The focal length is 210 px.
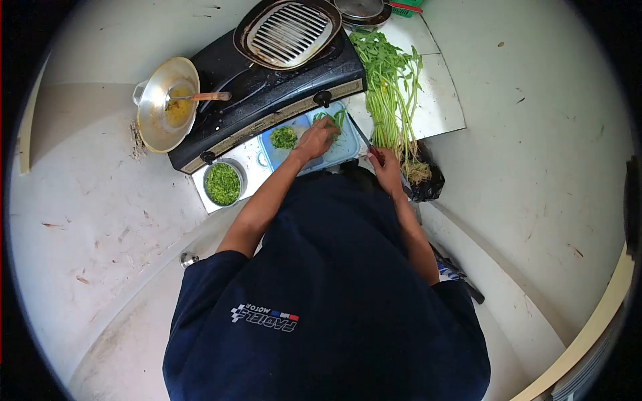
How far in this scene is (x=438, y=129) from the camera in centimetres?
62.3

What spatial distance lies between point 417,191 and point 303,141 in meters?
0.78

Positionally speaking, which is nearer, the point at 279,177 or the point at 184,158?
the point at 279,177

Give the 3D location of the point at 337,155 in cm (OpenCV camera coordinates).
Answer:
(3.8, -17.3, 66.0)

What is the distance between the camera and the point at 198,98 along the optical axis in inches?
15.22

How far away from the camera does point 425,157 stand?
1098mm

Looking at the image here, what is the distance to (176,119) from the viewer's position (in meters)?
0.50

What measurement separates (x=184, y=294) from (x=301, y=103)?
55.6 cm

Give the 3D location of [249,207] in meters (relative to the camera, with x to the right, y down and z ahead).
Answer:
(-0.155, -0.001, 0.401)

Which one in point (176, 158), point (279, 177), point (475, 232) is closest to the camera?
point (279, 177)

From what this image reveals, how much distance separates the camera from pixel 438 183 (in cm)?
101.3

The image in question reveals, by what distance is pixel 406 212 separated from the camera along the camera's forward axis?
0.49 m

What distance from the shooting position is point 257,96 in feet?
1.64

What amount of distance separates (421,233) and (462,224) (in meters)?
0.57

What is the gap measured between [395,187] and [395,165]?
0.06 m

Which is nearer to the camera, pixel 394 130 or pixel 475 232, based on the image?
pixel 394 130

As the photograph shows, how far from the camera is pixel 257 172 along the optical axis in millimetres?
700

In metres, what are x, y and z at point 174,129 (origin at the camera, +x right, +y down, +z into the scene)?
(-0.497, -0.261, 0.506)

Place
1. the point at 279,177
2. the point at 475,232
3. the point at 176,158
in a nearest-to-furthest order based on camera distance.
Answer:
the point at 279,177 < the point at 176,158 < the point at 475,232

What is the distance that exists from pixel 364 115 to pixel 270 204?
1.429 feet

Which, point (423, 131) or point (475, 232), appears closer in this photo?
point (423, 131)

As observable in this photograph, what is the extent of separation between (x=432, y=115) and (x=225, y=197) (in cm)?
79.4

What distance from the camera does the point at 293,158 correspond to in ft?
1.67
